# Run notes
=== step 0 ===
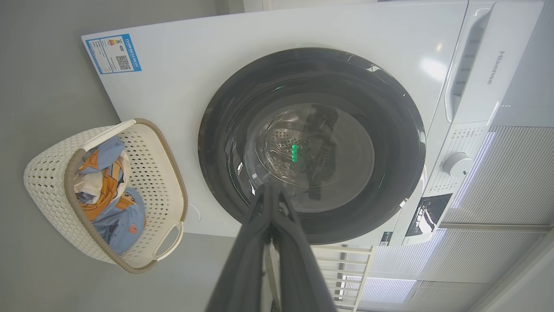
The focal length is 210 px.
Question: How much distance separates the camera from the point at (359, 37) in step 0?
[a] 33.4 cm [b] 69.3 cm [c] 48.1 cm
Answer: a

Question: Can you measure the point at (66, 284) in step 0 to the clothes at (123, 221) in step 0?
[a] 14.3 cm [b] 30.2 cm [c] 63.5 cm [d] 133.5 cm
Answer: a

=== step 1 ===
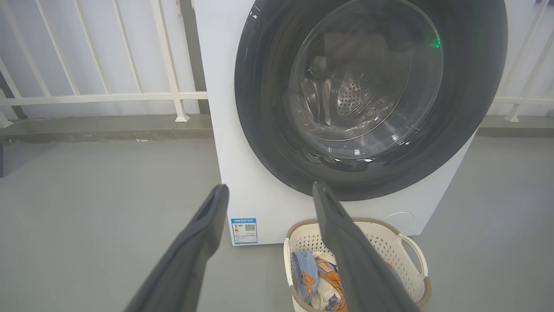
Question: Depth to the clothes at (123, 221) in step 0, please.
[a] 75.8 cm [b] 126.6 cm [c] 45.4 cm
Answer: c

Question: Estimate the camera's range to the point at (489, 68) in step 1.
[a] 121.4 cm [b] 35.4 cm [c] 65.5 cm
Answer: b

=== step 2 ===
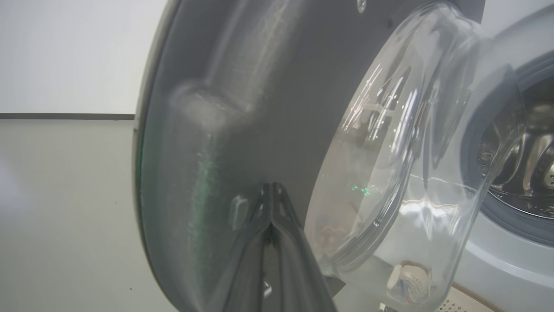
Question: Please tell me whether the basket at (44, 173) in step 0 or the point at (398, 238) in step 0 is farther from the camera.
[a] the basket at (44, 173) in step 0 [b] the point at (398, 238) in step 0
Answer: b

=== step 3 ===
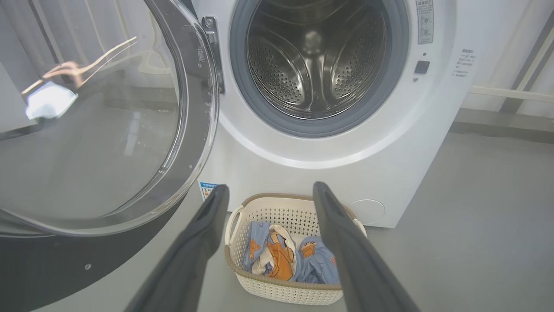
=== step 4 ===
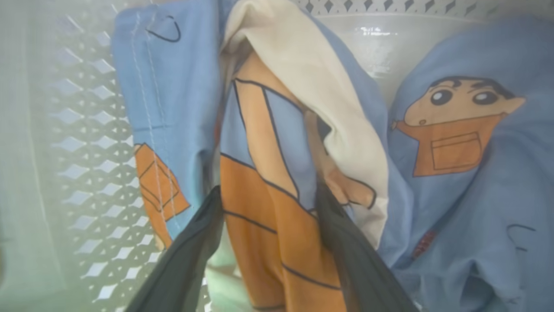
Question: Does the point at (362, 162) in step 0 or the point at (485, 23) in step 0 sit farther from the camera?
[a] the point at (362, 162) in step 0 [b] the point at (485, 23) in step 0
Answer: a

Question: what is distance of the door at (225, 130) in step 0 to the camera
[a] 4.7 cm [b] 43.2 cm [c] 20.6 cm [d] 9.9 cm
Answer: b

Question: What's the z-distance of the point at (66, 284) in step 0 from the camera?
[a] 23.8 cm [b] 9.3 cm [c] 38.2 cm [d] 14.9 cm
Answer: c

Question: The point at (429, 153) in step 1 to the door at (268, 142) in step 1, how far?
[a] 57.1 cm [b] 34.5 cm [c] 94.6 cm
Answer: b

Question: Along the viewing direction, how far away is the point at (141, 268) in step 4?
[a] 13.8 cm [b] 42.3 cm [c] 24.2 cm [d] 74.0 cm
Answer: a

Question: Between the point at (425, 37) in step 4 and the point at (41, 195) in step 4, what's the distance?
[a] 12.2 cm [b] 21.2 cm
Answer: b

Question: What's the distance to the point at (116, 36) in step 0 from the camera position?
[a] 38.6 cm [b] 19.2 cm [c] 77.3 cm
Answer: a

